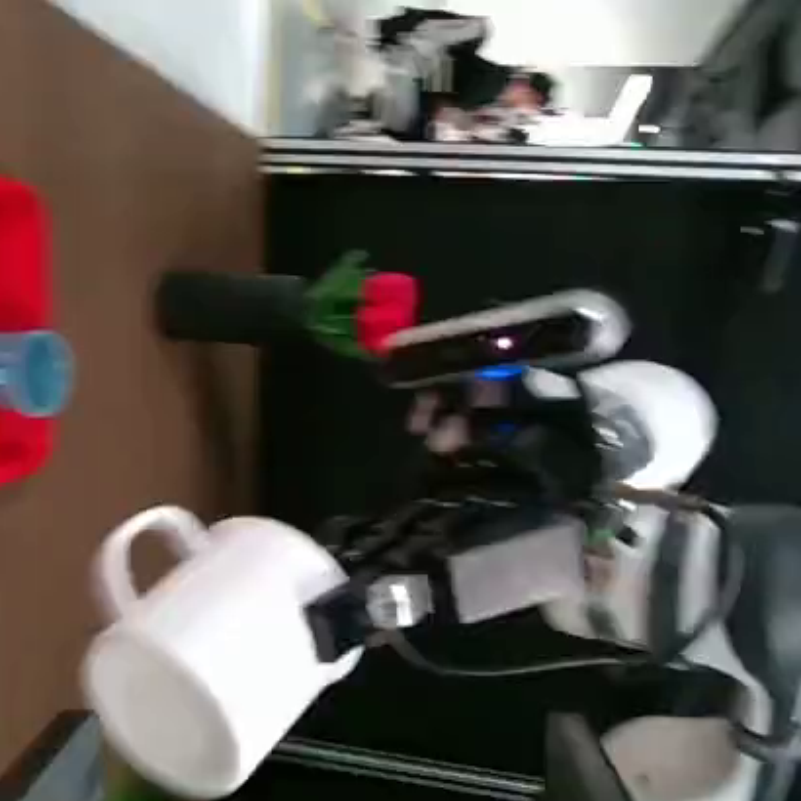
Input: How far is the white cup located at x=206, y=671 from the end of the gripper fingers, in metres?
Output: 0.180 m
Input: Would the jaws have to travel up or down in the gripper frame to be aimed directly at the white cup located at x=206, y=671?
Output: down
